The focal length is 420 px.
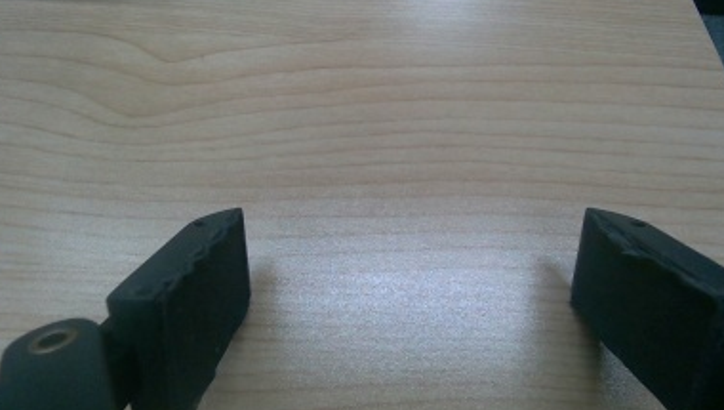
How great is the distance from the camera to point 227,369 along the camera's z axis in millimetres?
100

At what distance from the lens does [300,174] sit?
0.411 feet

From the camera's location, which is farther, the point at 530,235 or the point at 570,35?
the point at 570,35

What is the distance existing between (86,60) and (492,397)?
0.17m

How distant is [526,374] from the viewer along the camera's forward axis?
9.7cm

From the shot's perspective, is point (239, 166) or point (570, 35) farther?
point (570, 35)

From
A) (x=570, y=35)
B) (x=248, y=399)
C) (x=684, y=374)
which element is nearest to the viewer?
(x=684, y=374)

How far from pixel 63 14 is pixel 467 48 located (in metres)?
0.15

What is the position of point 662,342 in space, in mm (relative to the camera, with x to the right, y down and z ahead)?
(50, 23, 66)

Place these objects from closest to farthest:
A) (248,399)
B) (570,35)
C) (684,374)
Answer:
(684,374), (248,399), (570,35)

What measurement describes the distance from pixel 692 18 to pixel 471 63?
3.62 inches

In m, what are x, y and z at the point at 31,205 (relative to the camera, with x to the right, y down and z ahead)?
(-0.095, 0.000, 0.122)

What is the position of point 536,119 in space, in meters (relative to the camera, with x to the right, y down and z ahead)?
(0.057, -0.028, 0.133)

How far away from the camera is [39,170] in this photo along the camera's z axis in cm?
12.7

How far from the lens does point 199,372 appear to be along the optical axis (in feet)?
0.23

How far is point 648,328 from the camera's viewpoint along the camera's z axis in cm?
6.9

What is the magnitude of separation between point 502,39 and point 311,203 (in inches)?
3.71

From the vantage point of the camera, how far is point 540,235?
11.5cm

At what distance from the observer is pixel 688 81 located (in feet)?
0.46

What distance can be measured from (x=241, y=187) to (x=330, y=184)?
2.6 centimetres

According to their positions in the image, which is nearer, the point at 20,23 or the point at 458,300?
the point at 458,300

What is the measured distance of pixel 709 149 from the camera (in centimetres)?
12.7

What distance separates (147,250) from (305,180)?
0.05 metres
